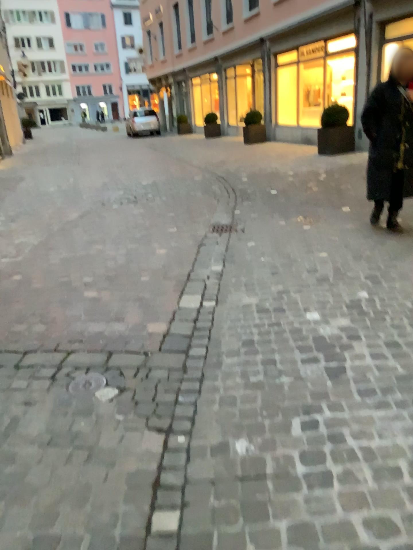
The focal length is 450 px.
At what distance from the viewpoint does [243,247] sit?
4129mm

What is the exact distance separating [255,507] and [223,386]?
0.72 metres

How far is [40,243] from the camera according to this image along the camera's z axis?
4.77 meters

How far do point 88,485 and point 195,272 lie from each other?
2.17 m

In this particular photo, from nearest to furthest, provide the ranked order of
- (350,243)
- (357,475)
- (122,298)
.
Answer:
1. (357,475)
2. (122,298)
3. (350,243)

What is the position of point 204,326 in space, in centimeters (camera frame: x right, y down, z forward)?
(-1, 35, 274)

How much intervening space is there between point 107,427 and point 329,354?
1.14 meters

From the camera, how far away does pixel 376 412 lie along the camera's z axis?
72.1 inches

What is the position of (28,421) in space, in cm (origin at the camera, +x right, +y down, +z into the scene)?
(-78, 66, 198)

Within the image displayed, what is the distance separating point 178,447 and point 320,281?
182 centimetres

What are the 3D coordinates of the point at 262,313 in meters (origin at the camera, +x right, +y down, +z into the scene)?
(0.35, 0.28, 2.82)

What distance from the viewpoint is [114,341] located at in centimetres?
263

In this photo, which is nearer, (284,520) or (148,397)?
(284,520)

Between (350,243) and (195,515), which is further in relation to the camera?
(350,243)

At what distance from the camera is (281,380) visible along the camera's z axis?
2.14 metres

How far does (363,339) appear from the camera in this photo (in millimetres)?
2408

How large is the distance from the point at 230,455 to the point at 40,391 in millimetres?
1015

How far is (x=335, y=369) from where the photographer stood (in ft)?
7.10

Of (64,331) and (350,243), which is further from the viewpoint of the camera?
(350,243)

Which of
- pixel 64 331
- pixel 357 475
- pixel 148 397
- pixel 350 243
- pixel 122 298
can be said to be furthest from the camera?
pixel 350 243

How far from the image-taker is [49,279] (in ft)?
12.1

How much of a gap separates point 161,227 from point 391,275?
2.49 metres

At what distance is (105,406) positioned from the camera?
2059mm
